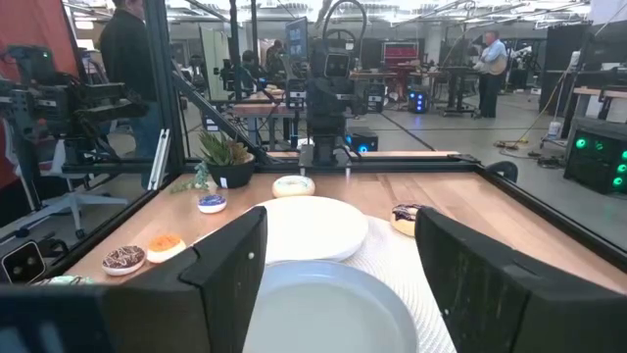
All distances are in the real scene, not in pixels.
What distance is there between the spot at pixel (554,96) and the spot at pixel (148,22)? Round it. 4.72 m
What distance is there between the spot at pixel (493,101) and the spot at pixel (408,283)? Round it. 4.95 m
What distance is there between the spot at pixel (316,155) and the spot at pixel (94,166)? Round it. 0.54 m
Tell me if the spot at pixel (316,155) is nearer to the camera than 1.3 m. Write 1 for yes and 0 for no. 1
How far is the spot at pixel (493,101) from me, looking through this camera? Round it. 4.50 m
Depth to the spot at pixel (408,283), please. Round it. 0.38 m
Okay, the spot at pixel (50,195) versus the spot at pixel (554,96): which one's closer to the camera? the spot at pixel (50,195)
